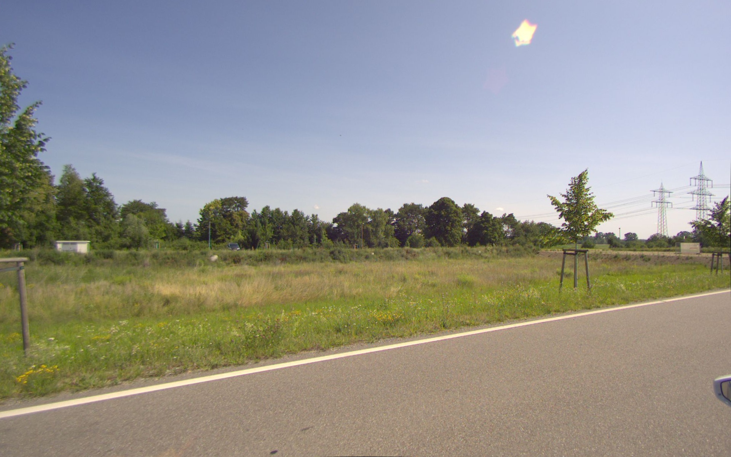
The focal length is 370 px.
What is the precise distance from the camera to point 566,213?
1252 cm

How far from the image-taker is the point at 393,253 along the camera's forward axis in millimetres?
60562

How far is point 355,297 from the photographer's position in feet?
74.8

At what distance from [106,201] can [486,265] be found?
220 feet

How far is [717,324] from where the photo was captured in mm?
6246

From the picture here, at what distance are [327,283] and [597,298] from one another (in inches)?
736

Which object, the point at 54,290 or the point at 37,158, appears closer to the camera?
the point at 37,158

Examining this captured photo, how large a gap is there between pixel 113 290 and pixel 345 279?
14.2 metres

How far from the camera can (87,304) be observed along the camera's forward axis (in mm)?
17588

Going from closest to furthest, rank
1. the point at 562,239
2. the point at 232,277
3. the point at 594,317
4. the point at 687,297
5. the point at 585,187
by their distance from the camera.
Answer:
1. the point at 594,317
2. the point at 687,297
3. the point at 585,187
4. the point at 562,239
5. the point at 232,277

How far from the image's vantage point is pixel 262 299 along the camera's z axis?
68.9 feet

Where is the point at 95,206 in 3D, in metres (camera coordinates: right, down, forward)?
(-46.51, -4.07, 63.99)

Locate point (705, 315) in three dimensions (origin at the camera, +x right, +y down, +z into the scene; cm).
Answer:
(623, 149, 693)

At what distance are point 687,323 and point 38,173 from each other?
1063 cm

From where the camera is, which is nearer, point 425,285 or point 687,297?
point 687,297

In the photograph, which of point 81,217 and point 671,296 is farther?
point 81,217

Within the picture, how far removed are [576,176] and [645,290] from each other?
13.1ft

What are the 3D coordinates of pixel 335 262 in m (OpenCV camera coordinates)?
(-4.13, 3.77, 47.38)

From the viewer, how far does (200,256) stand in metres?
46.5

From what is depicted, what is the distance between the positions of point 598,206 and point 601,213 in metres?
0.60

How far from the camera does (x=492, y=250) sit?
7194 centimetres

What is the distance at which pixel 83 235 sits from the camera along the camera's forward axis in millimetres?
60861

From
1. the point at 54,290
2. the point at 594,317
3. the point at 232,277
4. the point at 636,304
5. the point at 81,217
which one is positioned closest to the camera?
the point at 594,317
